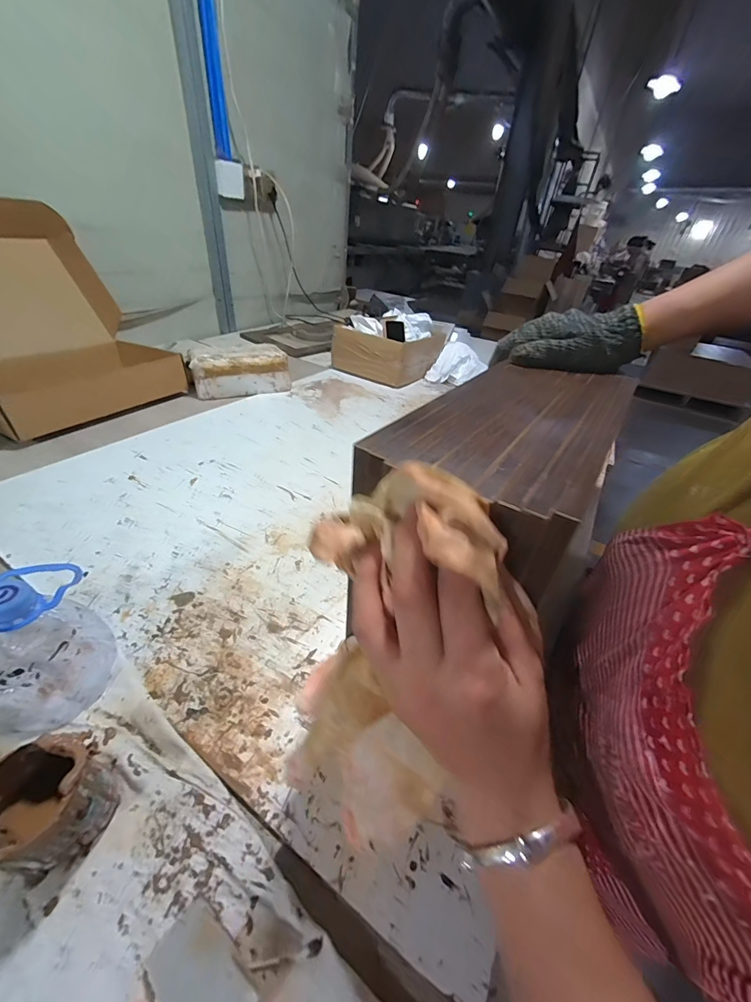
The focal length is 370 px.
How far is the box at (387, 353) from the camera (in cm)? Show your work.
Opposite edges: (330, 350), (437, 357)
Physical size across the view ≈ 34.7 cm
Size in the image = √((437 − 330)² + (357 − 350)²) = 107 px
Distance = focal length × physical size / size in the image = 370 × 34.7 / 107 = 120.0 cm
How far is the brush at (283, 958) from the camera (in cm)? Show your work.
Opposite edges: (249, 970), (323, 944)
Physical size across the view ≈ 5.0 cm
Size in the image = √((323 − 249)² + (970 − 944)²) = 78 px
Distance = focal length × physical size / size in the image = 370 × 5.0 / 78 = 23.7 cm
